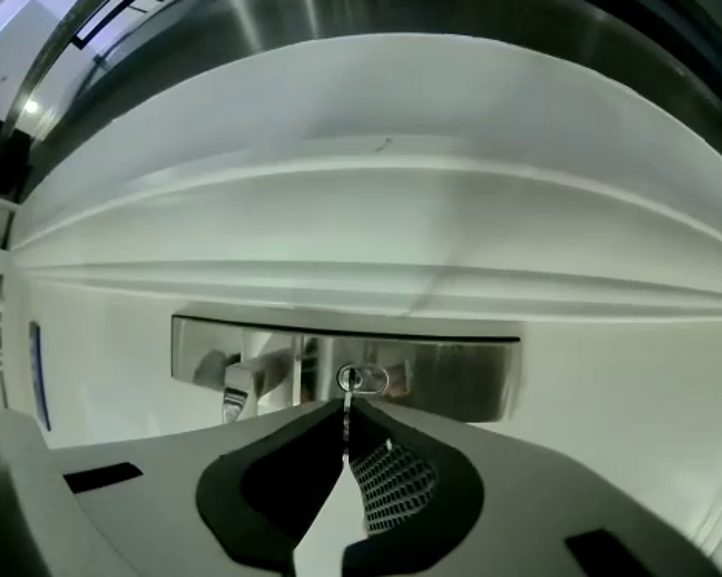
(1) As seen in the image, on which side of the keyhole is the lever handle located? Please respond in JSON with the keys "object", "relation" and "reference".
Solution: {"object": "lever handle", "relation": "to the left of", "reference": "keyhole"}
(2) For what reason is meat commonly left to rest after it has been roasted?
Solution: Meat is commonly rested after roasting so that it retains more of its juices when it is carved.
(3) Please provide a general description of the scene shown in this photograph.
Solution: The photograph is a wide-angle view of a pale door fitted with a shiny metal plate that carries a lever handle and a keyhole. In the foreground, a gripper with dark, padded fingers holds a thin key up to the keyhole.
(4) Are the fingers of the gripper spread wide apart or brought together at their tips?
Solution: The fingers of the gripper are brought together at their tips.
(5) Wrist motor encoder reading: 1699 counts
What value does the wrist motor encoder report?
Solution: The wrist motor encoder reports 1699 counts.
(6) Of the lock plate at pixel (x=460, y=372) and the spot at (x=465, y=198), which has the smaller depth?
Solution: Pretty sure it's the spot at (x=465, y=198).
